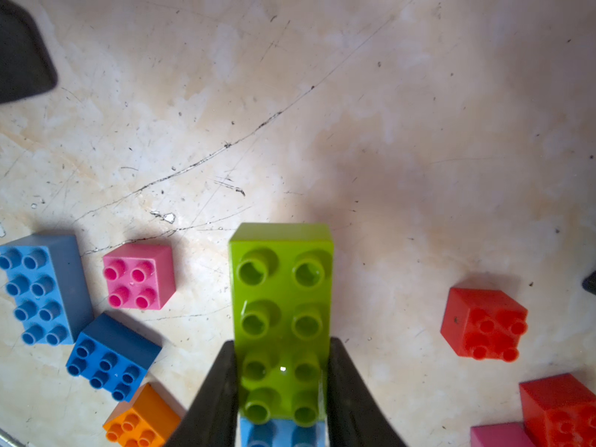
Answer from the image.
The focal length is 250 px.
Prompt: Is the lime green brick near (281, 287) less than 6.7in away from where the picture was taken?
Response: yep

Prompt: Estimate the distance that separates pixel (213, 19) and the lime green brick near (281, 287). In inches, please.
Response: around 5.0in

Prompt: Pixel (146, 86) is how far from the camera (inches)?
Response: around 5.0in

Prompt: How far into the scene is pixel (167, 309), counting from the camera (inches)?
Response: around 6.5in

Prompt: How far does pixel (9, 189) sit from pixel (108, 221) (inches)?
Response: around 2.5in

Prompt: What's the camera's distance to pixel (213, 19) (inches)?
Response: around 4.8in

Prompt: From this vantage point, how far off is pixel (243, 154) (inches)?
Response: around 5.5in

